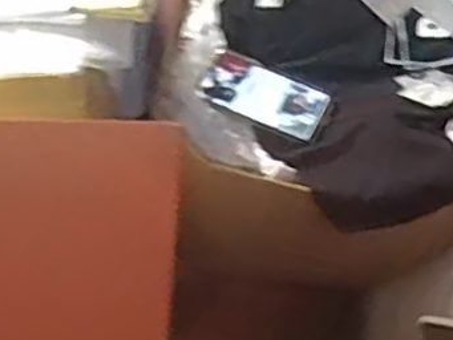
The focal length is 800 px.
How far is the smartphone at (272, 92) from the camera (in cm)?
103.5
